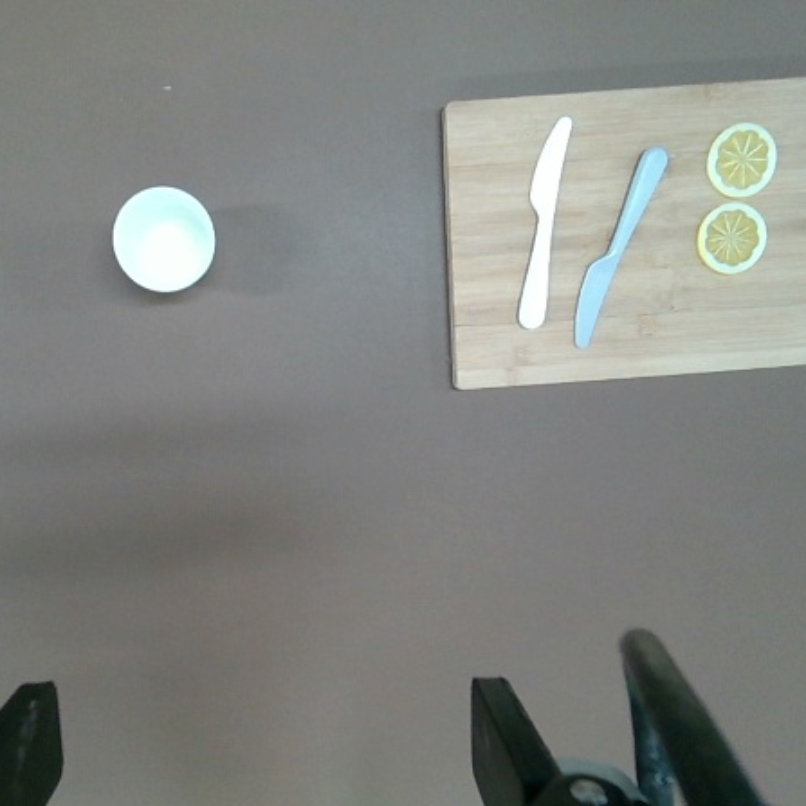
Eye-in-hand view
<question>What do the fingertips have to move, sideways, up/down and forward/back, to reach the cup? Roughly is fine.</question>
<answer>left: 10 cm, up: 17 cm and forward: 40 cm</answer>
